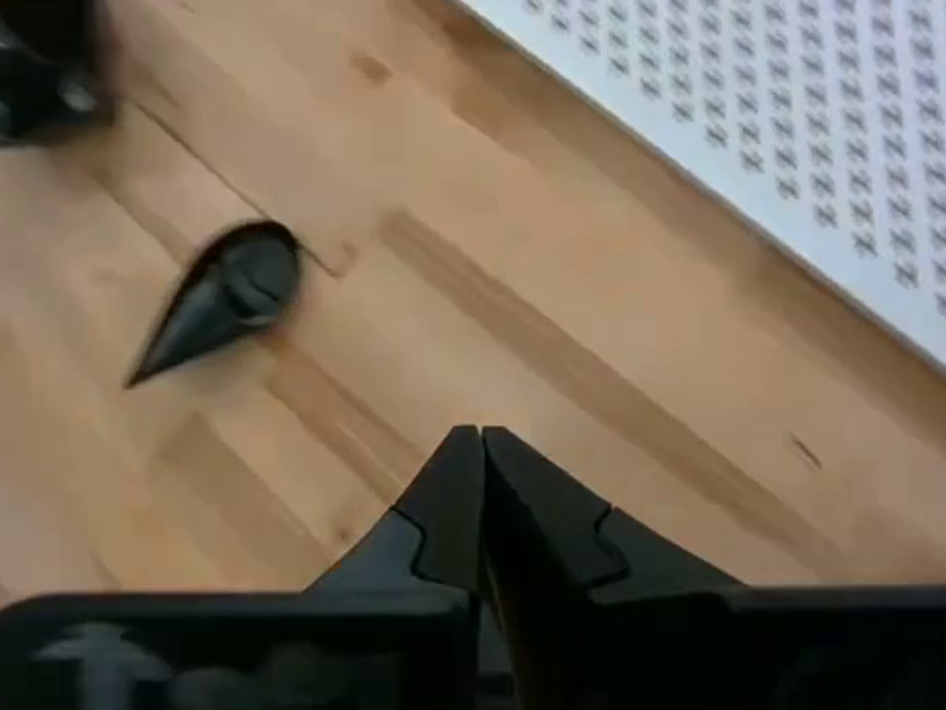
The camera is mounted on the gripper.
1. Is the teardrop mini plate at (x=223, y=294) closer to the image's right edge than to its left edge?
no
2. Say the teardrop mini plate at (x=223, y=294) is blown rightward. Does it drift toward the middle or the edge of the image?
the middle
3. Hooking the white tray at (x=830, y=158) and towing it leftward across the picture would take it which way, away from the centre or toward the centre?
toward the centre
